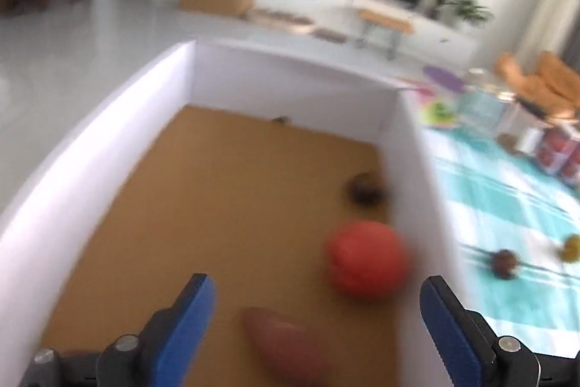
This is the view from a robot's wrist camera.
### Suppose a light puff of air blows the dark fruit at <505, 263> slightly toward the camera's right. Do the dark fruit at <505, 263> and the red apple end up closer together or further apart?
Further apart

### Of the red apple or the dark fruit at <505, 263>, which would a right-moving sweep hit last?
The dark fruit

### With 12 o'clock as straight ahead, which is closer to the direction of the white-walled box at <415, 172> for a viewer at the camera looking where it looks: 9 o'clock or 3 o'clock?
3 o'clock

